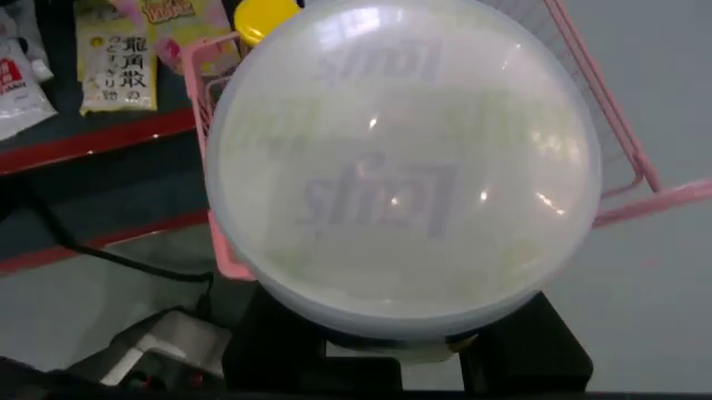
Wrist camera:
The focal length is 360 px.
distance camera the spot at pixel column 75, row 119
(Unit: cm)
67.1 cm.
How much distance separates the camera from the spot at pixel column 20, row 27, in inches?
26.3 in.
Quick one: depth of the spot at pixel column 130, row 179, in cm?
104.2 cm.
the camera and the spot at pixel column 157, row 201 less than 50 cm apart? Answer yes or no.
No.
